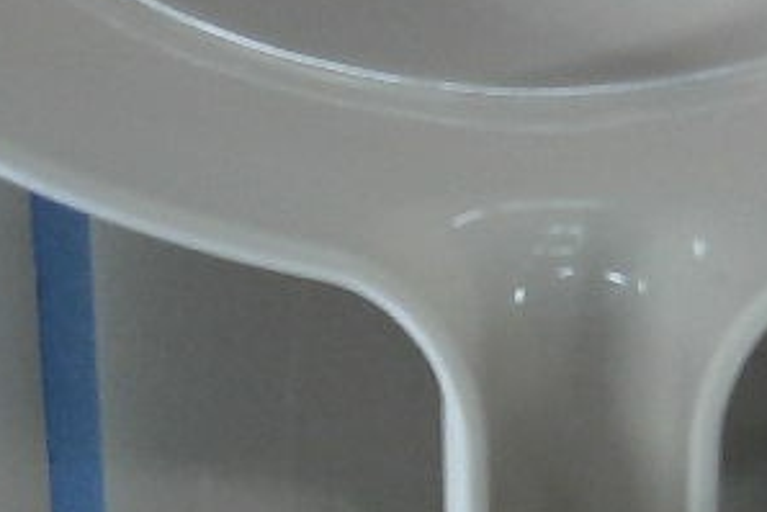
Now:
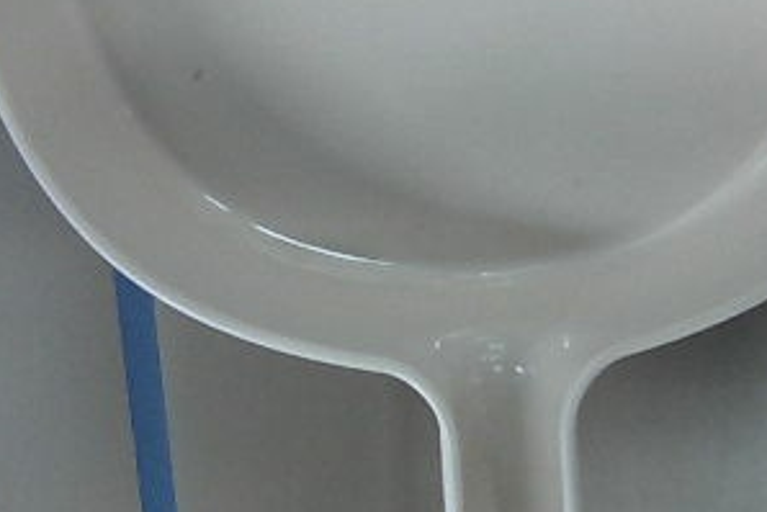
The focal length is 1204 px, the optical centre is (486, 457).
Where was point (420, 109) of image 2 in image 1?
out of view
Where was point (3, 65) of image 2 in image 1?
out of view
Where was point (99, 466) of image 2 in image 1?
out of view
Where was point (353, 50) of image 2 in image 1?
out of view
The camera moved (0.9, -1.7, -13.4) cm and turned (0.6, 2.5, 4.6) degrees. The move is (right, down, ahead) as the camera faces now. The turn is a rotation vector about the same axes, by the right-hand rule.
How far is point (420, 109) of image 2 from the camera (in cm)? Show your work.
In image 1: out of view, so can't triangulate
Estimated depth ≈ 30.5 cm
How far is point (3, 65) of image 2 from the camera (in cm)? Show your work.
In image 1: out of view, so can't triangulate
Estimated depth ≈ 25.3 cm
